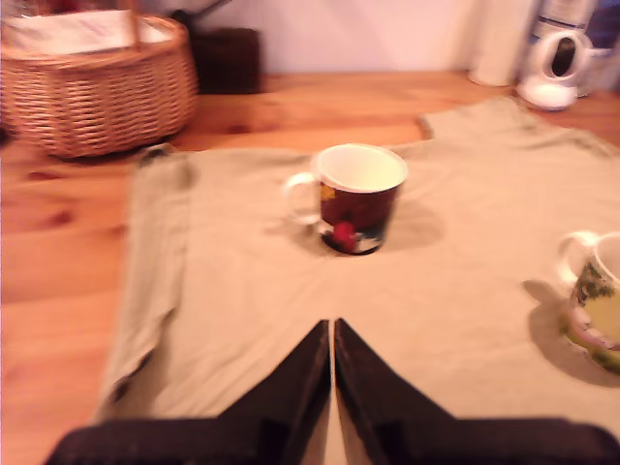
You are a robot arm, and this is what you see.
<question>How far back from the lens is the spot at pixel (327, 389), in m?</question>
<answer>0.109 m</answer>
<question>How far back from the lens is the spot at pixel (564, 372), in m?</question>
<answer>0.329 m</answer>
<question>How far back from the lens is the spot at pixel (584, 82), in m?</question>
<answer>0.747 m</answer>
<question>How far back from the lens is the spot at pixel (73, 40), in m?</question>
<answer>0.471 m</answer>
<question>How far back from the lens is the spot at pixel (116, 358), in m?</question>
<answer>0.301 m</answer>
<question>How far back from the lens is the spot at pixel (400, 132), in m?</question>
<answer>0.623 m</answer>
